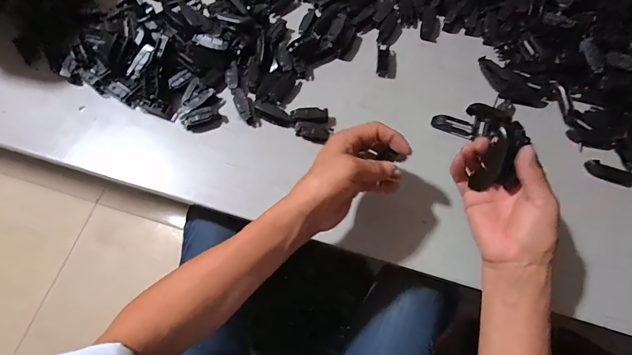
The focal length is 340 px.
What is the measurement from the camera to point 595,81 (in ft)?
1.465

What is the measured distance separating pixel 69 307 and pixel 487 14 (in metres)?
1.138

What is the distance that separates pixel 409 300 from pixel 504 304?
13.3 centimetres

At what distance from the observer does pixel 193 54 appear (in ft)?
1.490

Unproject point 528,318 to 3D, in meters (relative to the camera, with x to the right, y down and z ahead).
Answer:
(0.184, 0.122, 0.295)

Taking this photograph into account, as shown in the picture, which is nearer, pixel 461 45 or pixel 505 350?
pixel 505 350

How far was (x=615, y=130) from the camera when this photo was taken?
42.5 centimetres

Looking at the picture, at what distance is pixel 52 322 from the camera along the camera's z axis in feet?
2.866

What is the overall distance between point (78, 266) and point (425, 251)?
929mm

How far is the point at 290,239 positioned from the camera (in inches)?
12.20

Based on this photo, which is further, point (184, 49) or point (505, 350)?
point (184, 49)

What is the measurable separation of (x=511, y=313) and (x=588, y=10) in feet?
1.413

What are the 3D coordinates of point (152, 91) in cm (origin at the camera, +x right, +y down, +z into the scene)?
(-21.0, -11.1, 43.8)

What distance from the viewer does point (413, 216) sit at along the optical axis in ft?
1.343

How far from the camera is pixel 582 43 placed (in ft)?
1.509

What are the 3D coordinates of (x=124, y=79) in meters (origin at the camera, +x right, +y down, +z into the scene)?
(-0.251, -0.128, 0.447)

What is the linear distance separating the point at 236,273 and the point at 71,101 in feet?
1.133

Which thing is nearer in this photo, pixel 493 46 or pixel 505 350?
pixel 505 350

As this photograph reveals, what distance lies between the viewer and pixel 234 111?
447 millimetres

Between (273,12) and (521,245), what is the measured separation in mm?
435

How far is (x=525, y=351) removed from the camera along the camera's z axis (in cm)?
29.1
